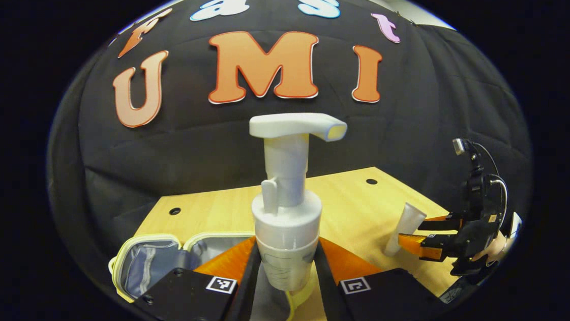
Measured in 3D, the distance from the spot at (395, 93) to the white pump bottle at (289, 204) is 84.0 centimeters.
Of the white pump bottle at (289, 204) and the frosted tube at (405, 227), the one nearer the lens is the white pump bottle.
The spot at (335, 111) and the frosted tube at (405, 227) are 50.6 centimeters apart.
